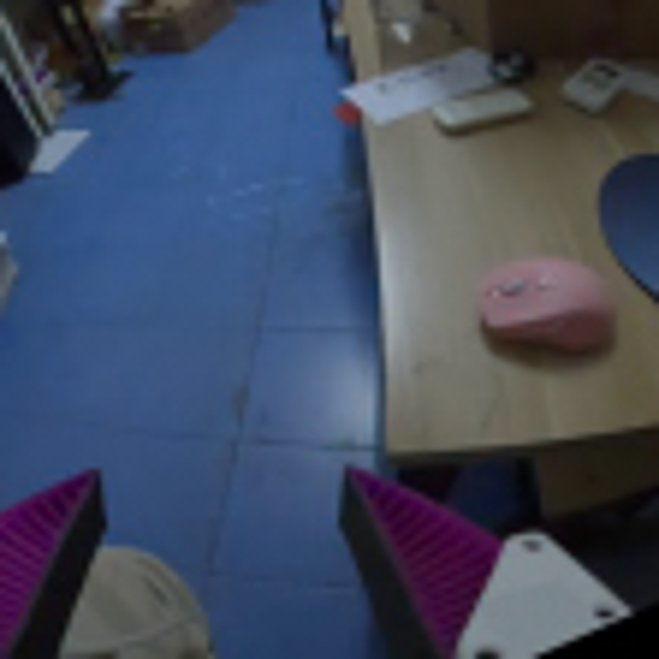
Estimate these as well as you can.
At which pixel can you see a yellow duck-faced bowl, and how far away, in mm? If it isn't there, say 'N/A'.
N/A

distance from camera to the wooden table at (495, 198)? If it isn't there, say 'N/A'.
447mm

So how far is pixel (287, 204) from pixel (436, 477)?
1299mm

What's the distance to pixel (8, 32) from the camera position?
1689mm

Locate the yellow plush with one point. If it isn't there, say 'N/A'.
N/A

